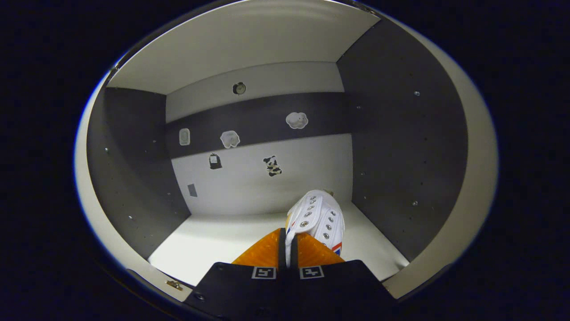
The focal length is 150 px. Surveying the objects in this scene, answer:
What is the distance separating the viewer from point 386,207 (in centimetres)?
20.6

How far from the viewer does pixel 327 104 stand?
31.1cm

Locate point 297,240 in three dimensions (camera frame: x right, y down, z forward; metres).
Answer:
(0.010, 0.076, 0.109)

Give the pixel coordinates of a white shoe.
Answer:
(318, 218)

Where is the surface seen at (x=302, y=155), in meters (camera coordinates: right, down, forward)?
(0.040, -0.023, 0.337)

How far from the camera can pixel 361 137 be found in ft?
0.912

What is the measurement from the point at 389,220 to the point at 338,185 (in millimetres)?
183

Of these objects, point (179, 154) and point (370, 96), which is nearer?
point (370, 96)

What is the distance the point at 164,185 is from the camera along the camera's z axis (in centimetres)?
27.4

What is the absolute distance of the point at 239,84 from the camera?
290mm

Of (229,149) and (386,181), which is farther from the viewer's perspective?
(229,149)

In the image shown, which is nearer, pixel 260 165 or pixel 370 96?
pixel 370 96

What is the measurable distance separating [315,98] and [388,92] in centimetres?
18.7

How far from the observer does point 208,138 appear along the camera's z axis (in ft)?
1.036

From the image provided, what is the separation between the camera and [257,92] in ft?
0.978

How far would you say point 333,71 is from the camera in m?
0.288

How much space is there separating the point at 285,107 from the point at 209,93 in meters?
0.206

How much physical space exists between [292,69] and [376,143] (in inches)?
11.03
